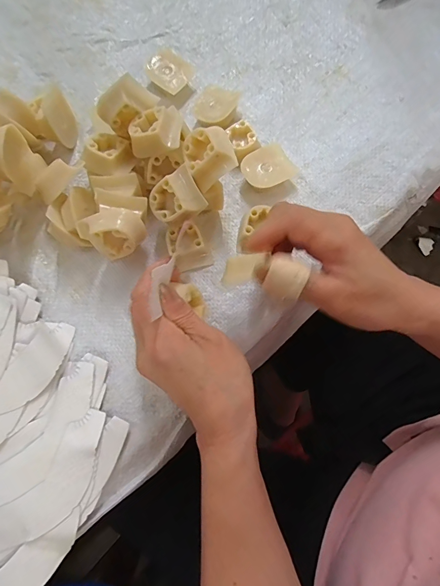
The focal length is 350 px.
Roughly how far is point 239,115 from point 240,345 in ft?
0.742

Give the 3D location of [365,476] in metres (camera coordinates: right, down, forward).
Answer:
(0.133, 0.168, 0.319)

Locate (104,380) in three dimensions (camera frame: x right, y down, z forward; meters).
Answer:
(-0.092, 0.070, 0.280)

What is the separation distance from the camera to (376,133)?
33.4 cm

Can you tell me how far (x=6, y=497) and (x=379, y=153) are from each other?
1.374 feet

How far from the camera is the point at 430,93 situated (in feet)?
1.128

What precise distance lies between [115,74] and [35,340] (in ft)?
0.903

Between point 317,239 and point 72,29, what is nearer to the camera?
point 317,239

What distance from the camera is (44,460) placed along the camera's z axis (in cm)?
25.9

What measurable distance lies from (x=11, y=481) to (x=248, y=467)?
0.570 ft

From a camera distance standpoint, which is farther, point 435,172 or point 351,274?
point 435,172

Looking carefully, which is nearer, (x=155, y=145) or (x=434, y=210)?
(x=155, y=145)

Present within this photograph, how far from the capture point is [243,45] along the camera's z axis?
0.369 metres

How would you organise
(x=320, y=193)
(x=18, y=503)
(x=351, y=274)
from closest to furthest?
1. (x=351, y=274)
2. (x=18, y=503)
3. (x=320, y=193)

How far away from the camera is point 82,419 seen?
26.8 centimetres

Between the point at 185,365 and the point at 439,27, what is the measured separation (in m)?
0.430

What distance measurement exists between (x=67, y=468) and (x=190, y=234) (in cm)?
20.6

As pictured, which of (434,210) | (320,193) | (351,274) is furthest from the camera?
(434,210)

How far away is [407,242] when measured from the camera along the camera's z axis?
1.067 m

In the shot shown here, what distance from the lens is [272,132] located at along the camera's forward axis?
34.1 centimetres

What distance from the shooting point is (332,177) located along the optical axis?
1.067ft

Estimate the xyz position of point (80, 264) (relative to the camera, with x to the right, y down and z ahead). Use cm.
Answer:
(-12.3, -2.5, 31.0)

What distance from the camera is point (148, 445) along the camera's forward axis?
27.4 centimetres
